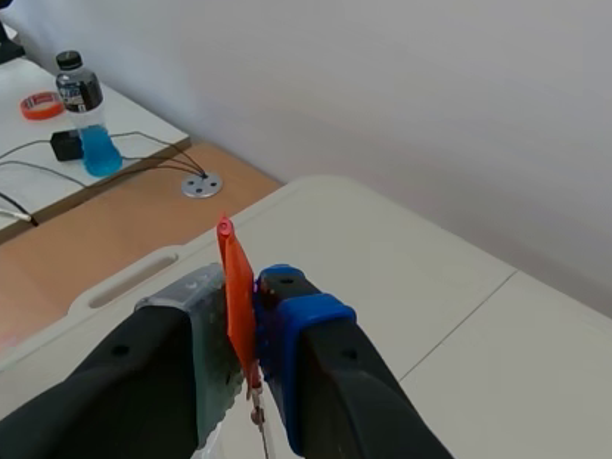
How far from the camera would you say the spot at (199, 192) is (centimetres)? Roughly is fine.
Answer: 105 centimetres.
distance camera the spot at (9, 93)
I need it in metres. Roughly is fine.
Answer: 1.35 metres.
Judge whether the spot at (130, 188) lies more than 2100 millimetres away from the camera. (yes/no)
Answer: No.
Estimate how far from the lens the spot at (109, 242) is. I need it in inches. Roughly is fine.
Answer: 38 inches.
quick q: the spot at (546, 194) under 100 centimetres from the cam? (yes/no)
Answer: Yes.
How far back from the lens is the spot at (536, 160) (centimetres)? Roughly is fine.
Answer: 67 centimetres.
